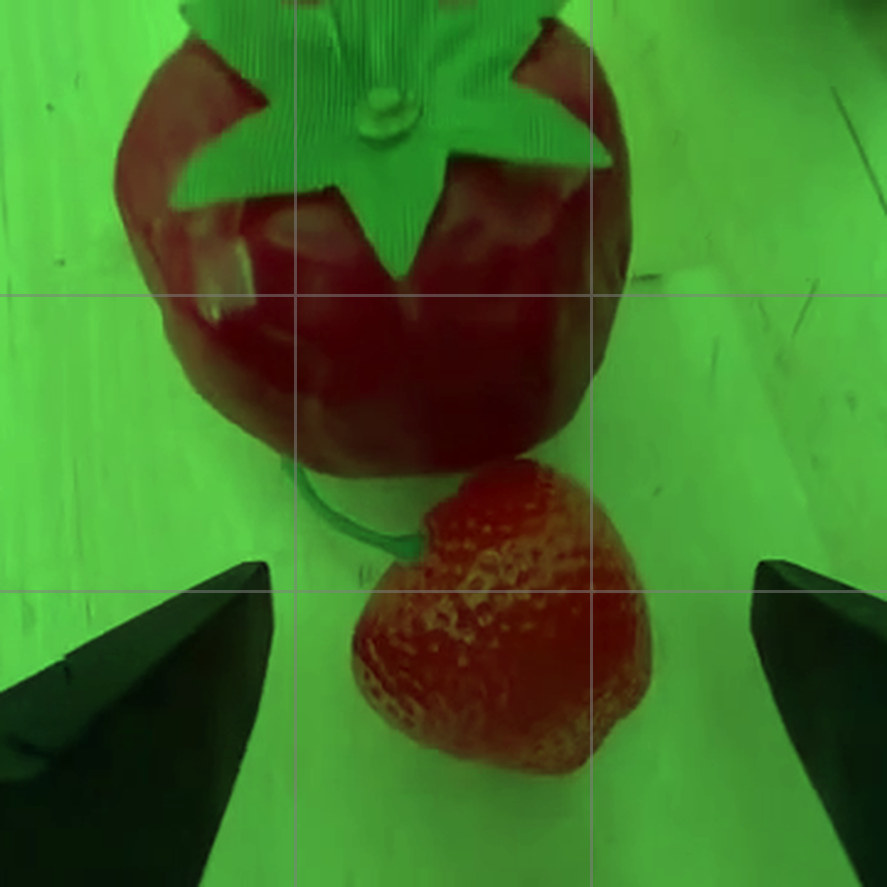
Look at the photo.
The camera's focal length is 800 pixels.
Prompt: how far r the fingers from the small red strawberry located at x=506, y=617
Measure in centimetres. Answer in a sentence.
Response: The small red strawberry located at x=506, y=617 lies roughly 1.6cm from the fingertips.

